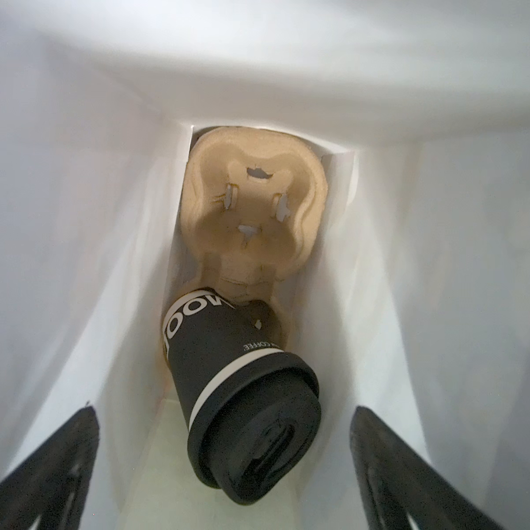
Question: In image coordinates, must the takeout coffee at [235, 381] move up or down to reach the brown cup carrier at [253, 206]?
Answer: up

Question: Which lateral direction should the end effector move to line up with the brown cup carrier at [253, 206]?
Answer: right

Question: The takeout coffee at [235, 381] is fixed in place. Closer to the camera or farther from it: which way does the brown cup carrier at [253, 206] have to go to reach it?
Answer: closer

